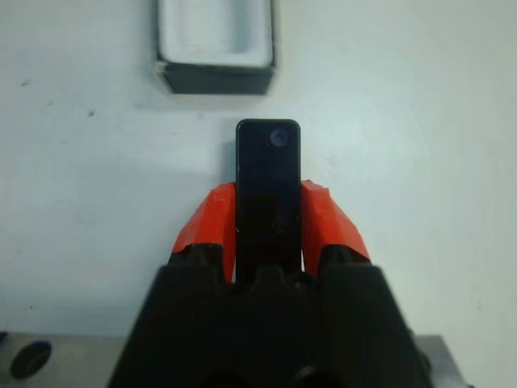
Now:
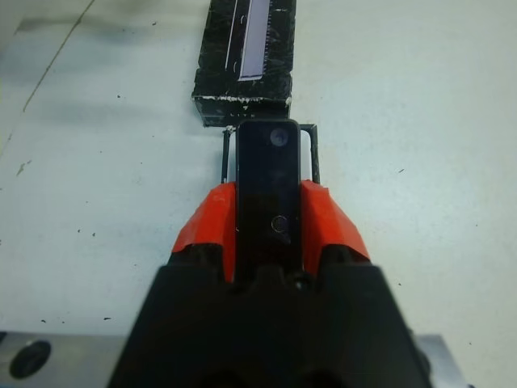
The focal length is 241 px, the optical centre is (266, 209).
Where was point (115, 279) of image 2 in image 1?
[30, 47]
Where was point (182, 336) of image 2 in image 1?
on the gripper
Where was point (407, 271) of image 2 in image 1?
[353, 34]
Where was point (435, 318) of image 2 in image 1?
[375, 75]
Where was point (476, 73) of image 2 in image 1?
out of view
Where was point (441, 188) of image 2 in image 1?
out of view
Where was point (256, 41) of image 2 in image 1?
out of view
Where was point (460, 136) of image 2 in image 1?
out of view
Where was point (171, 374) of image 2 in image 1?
on the gripper
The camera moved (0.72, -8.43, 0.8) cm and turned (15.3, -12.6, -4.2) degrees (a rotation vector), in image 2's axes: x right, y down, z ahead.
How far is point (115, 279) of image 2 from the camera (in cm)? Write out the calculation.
In image 1: (30, 47)
Lens distortion: too large to triangulate
Depth by eye ≈ 13.0 cm
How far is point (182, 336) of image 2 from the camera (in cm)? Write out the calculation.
In image 1: it moves with the camera, so can't triangulate
Depth by eye ≈ 4.7 cm
